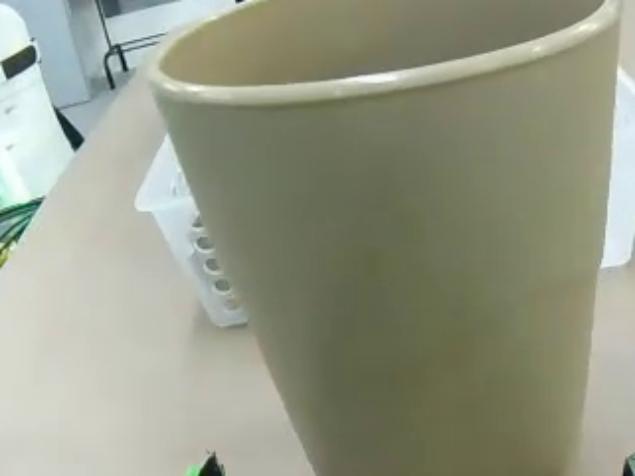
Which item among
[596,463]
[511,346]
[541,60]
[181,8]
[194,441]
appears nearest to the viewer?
[541,60]

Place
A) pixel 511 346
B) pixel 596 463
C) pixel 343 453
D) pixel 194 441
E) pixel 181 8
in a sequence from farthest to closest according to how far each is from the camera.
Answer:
pixel 181 8, pixel 194 441, pixel 596 463, pixel 343 453, pixel 511 346

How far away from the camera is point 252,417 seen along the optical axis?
10.75 inches

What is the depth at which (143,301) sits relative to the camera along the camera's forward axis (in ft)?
1.188

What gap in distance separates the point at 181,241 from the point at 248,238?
182 mm

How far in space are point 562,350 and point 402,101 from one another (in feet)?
0.211

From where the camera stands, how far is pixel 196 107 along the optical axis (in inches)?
4.10

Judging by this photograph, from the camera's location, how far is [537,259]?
113mm

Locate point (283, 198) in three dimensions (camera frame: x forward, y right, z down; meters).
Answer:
(0.106, -0.005, -0.006)

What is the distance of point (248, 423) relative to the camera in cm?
27.1

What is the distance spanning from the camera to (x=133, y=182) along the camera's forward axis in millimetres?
499

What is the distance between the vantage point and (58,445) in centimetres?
28.0

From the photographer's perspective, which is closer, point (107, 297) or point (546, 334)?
point (546, 334)

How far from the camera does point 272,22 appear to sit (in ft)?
0.509

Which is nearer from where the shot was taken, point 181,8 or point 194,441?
point 194,441

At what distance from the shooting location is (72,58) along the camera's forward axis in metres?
3.671

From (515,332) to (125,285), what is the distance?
0.294 meters

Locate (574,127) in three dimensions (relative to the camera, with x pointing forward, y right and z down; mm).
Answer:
(104, 39, -17)

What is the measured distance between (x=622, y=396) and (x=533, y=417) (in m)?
0.126

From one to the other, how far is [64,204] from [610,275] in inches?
14.50

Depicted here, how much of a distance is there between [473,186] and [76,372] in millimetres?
268

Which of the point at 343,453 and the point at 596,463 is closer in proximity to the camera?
the point at 343,453

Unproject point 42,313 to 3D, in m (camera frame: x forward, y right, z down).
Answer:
(0.373, -0.151, 0.039)
